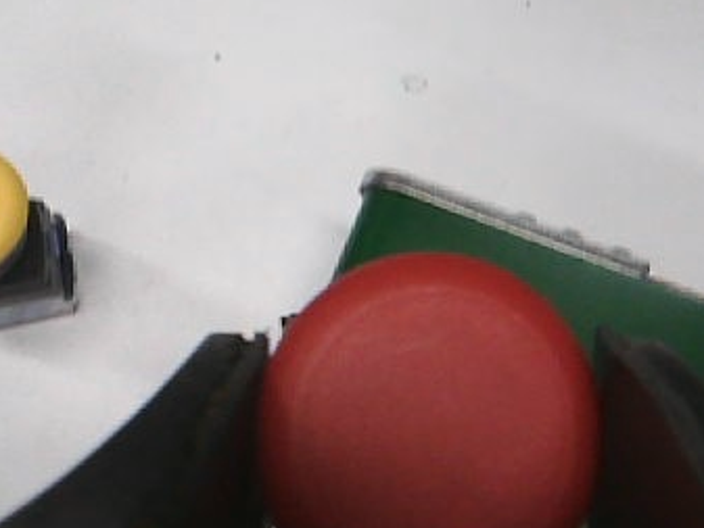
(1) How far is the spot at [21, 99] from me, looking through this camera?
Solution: The camera is 35.4 cm from the spot at [21, 99].
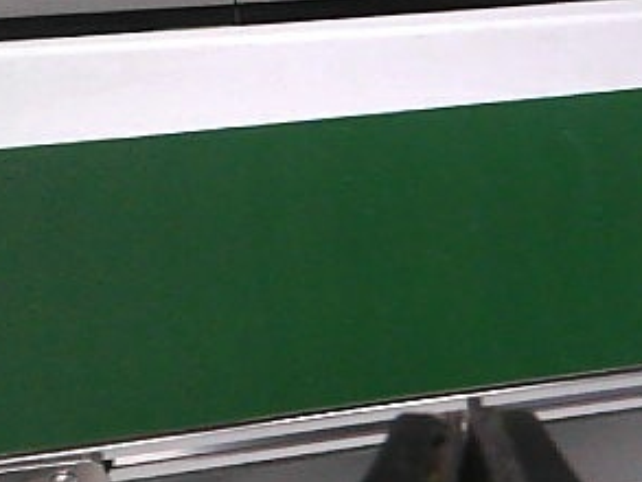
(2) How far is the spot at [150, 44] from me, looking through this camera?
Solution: The camera is 61.8 cm from the spot at [150, 44].
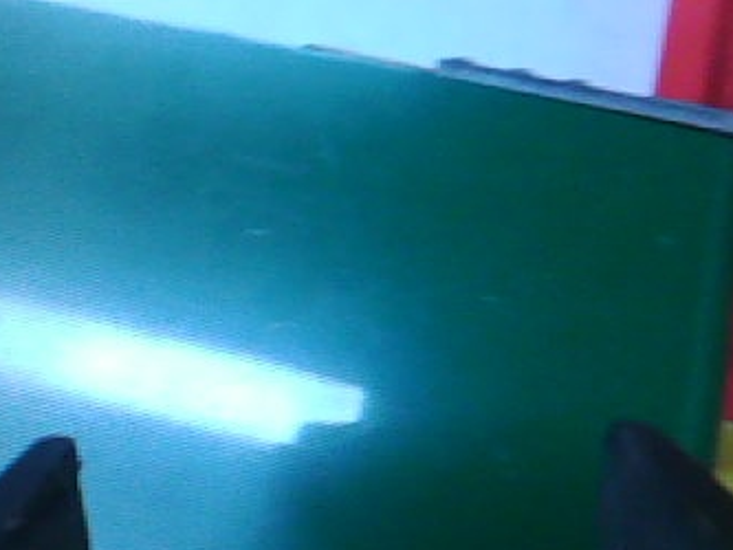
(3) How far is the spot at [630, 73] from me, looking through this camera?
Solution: The camera is 33.5 cm from the spot at [630, 73].
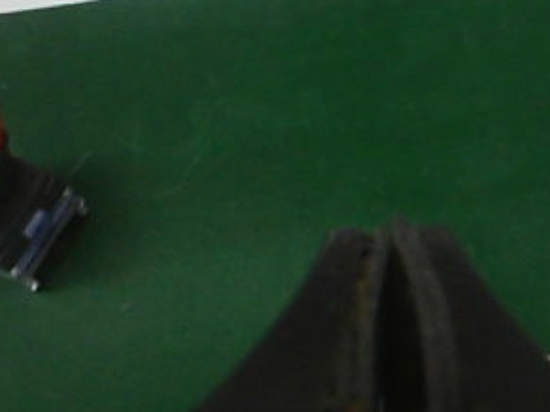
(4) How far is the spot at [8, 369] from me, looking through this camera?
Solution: The camera is 29.2 cm from the spot at [8, 369].
